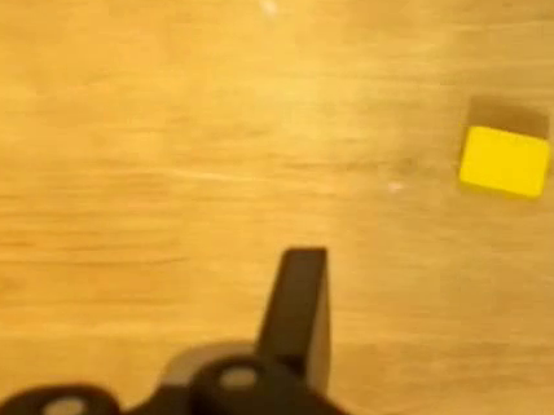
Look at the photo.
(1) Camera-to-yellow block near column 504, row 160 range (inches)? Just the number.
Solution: 12.1
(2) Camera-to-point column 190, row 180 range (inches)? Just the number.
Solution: 14.1
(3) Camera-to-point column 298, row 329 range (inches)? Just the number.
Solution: 5.1
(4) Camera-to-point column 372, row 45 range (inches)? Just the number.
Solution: 12.7
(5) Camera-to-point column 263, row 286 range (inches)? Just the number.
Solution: 14.6
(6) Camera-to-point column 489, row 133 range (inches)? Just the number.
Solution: 12.0
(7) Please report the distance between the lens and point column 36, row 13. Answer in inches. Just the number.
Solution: 13.6
